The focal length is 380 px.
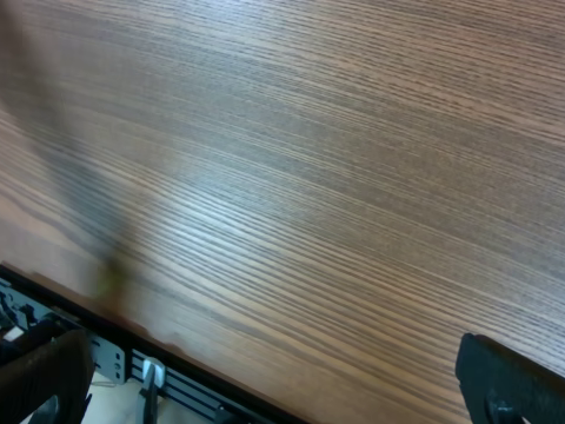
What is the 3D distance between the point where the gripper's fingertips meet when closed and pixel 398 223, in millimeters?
223

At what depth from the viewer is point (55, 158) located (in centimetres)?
41.3

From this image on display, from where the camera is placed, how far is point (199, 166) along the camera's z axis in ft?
1.14

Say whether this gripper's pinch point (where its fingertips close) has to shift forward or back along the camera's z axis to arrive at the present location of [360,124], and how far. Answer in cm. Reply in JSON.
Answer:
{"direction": "forward", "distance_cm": 18.5}

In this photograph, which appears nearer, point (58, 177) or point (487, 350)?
point (487, 350)

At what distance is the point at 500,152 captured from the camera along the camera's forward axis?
0.25m

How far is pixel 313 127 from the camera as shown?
0.29 metres

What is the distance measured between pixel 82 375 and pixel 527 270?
29.1cm

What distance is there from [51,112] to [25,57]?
5.6 centimetres

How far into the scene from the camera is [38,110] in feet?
1.30

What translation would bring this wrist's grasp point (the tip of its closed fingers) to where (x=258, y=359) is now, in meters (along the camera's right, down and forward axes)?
(-0.026, 0.125, 0.316)

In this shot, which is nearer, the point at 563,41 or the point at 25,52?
the point at 563,41

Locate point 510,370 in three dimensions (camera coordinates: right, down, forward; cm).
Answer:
(4.5, 3.2, 7.5)

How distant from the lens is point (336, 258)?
0.33m

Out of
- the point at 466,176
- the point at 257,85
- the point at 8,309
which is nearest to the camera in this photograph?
the point at 466,176

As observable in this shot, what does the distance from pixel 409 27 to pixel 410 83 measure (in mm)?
35

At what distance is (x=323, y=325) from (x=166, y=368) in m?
0.21

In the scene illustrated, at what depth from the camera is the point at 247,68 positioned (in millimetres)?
296

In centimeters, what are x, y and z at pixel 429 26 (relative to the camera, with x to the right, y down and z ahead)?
(9.4, -11.8, 24.2)

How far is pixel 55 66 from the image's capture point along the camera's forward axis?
1.202ft

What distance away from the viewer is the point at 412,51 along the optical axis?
0.25 metres

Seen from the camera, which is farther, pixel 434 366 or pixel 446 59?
pixel 434 366

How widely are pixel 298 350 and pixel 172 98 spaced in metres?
0.27

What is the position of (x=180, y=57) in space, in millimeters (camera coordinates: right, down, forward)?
(-84, -128, 314)

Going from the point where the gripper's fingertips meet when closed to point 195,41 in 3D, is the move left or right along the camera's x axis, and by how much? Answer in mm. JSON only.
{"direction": "left", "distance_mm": 69}

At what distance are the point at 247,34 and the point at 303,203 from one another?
0.453ft

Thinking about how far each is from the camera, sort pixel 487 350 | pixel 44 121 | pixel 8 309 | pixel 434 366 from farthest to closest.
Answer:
pixel 8 309 → pixel 44 121 → pixel 434 366 → pixel 487 350
